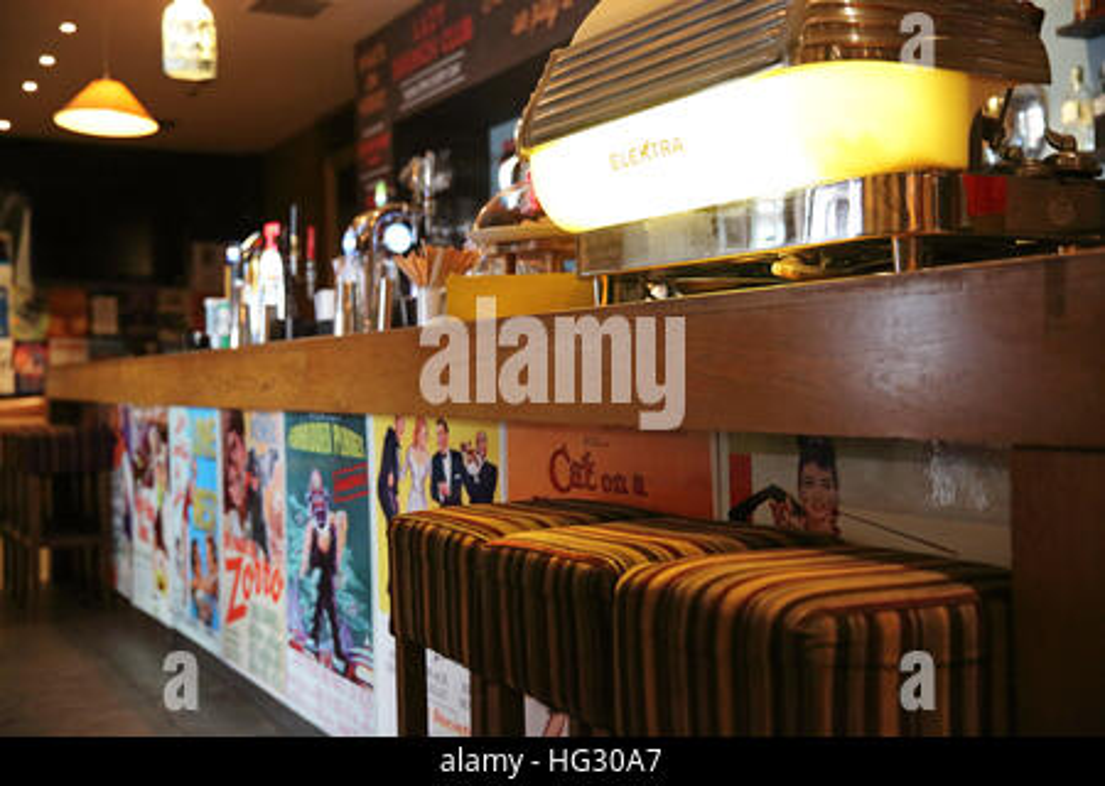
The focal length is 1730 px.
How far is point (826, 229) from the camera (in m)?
2.864
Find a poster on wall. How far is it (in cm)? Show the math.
Location: (330, 573)
Edges: (322, 416), (335, 733)
Size in the image = sqrt((335 - 322)^2 + (733 - 416)^2) = 317 px
True size ≈ 85.5 cm
Distance from the camera = focal length * true size / size in the image = 1730 * 85.5 / 317 = 466.6 cm
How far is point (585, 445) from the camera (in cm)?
357.2
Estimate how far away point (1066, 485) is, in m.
2.410
